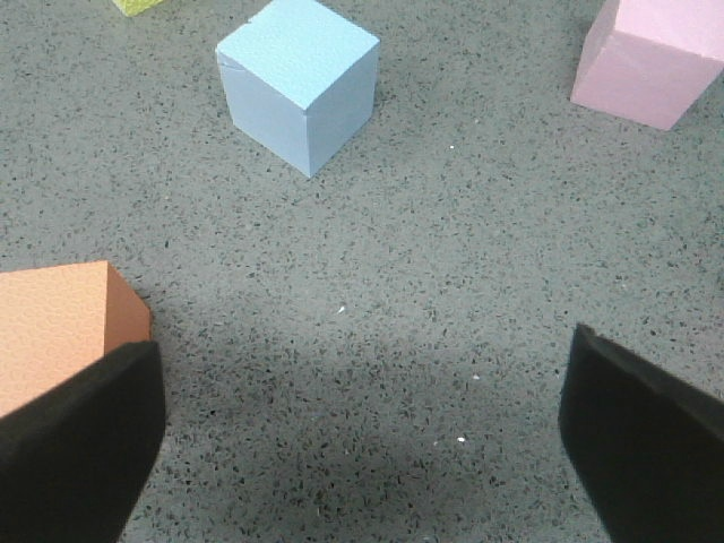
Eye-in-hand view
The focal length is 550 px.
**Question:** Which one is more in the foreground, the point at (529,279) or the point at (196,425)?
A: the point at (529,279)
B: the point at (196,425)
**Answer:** B

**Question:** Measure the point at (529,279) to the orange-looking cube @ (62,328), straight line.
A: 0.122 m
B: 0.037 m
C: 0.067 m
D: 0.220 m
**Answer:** D

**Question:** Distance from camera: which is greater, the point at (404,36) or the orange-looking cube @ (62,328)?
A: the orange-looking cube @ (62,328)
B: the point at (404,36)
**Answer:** B

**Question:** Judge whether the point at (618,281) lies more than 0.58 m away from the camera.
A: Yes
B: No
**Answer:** B

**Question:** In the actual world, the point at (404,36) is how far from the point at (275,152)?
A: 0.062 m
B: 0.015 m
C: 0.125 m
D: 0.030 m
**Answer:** C

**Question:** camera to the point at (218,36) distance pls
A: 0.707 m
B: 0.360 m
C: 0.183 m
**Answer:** B

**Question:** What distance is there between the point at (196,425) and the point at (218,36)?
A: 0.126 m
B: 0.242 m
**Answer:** B

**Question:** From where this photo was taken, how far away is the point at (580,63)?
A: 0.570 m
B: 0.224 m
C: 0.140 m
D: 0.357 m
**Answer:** D

